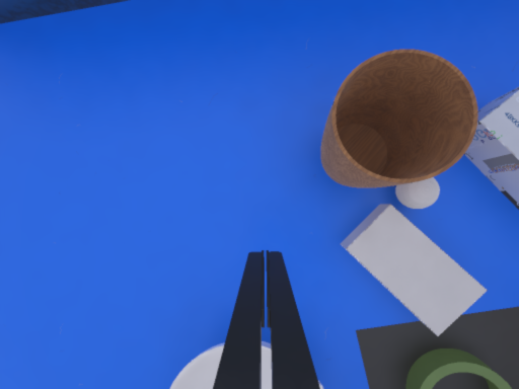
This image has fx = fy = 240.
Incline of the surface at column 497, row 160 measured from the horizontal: 90 deg
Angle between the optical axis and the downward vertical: 8 deg
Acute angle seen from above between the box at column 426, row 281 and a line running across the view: 44 deg
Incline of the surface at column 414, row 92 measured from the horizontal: 88 deg
